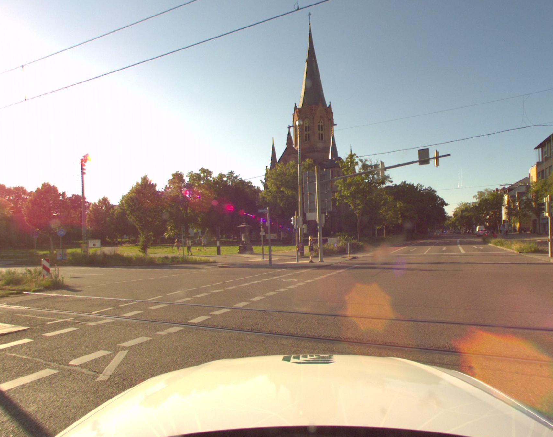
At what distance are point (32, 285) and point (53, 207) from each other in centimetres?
2627

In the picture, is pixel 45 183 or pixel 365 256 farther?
pixel 45 183

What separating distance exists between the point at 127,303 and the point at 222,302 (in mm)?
2477

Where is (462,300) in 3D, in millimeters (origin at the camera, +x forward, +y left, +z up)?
(6649, -4222, -1827)

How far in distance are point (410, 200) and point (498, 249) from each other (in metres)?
47.3

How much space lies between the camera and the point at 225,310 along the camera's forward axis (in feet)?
22.9

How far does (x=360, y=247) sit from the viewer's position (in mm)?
37548

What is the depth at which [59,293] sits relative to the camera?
1065 cm

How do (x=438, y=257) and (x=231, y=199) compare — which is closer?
(x=438, y=257)

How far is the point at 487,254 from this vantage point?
2033cm

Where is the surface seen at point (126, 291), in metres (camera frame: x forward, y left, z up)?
(10.17, 4.63, -2.28)

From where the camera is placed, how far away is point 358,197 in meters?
44.8

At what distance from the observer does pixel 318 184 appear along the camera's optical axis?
21010 mm

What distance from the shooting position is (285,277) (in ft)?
41.5

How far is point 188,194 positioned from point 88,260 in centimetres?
4422

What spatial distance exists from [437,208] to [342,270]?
234 feet

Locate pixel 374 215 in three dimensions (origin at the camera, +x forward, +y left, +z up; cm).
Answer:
(4826, -1553, 42)

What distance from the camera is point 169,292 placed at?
31.9ft

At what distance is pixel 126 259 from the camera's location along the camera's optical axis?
25.9m

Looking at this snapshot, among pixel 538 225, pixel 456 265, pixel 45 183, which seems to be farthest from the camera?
pixel 538 225

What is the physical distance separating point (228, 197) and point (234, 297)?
2291 inches

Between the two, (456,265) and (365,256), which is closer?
(456,265)

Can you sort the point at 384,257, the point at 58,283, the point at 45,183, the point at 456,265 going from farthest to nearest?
the point at 45,183, the point at 384,257, the point at 456,265, the point at 58,283
